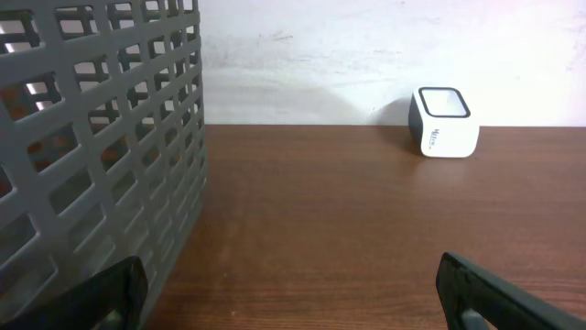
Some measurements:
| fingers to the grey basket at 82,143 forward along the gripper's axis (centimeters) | 6 |
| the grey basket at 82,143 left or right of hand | left |
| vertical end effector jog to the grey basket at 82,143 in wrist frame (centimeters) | 2 up |
